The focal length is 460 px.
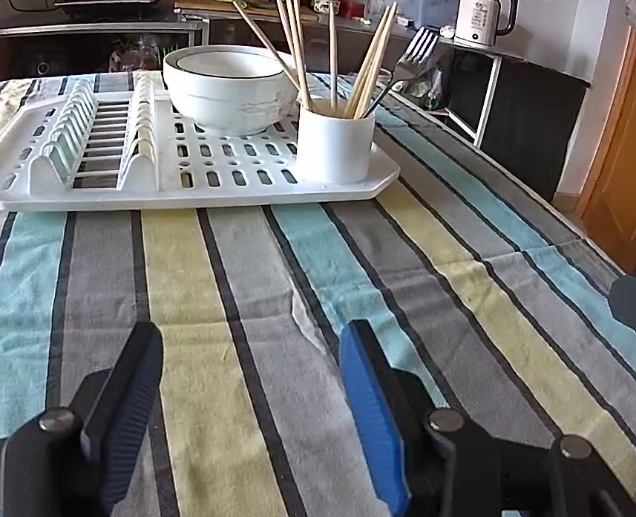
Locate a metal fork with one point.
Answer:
(419, 51)

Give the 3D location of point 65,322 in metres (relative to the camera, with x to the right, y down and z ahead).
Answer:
(-0.141, 0.039, 0.230)

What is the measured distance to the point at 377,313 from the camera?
0.286 meters

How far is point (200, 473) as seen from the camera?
0.179 m

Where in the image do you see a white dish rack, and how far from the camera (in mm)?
(107, 177), 360 mm

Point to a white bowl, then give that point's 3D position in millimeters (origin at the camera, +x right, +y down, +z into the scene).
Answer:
(225, 90), at (-84, -156, 399)

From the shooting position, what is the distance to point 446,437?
3.08 inches

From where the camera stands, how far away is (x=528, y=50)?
1.846m

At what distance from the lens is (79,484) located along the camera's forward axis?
0.062 meters

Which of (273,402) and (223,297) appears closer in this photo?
(273,402)

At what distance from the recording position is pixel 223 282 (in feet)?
0.937

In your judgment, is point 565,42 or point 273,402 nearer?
point 273,402

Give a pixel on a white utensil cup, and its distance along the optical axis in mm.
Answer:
[335,148], 377 mm

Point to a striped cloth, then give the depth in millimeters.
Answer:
[225,296], 276 millimeters

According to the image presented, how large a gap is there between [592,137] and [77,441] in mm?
2405

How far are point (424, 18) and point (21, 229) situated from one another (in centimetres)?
161.5

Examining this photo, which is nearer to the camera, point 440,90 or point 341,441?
point 341,441

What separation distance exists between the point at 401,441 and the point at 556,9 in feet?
7.699

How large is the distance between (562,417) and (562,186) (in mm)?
2203

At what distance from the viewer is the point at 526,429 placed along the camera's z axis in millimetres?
225

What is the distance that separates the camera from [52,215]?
306 millimetres

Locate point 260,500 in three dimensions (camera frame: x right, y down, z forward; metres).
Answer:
(-0.021, 0.104, 0.175)
